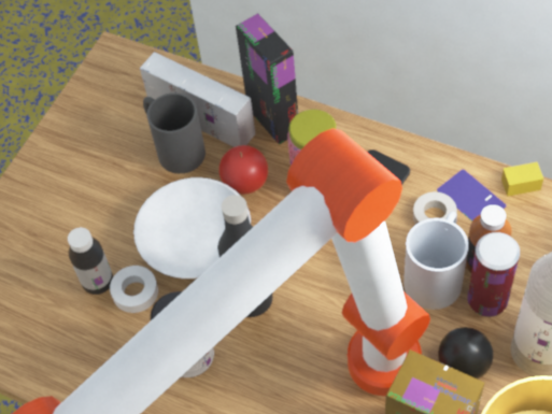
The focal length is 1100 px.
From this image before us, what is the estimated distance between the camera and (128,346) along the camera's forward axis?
0.976 metres

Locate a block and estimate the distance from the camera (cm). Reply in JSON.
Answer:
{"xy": [522, 179], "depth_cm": 152.3}

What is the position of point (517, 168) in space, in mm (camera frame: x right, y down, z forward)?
(335, -54, 1533)

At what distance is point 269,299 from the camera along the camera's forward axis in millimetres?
1458

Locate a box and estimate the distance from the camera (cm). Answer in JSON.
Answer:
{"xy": [208, 97], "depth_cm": 156.3}

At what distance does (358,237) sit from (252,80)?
61.4cm

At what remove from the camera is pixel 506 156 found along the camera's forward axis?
200.3 cm

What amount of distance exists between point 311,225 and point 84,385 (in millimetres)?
249

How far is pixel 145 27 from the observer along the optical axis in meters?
2.913

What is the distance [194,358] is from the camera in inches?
38.44

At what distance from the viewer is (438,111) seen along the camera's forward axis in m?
1.985

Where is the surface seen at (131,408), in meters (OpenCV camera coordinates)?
(-0.128, 0.178, 0.967)

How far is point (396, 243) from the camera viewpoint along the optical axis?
1514mm

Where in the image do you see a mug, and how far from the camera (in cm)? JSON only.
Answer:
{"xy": [435, 253], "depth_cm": 147.7}

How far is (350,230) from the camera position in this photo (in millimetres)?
973
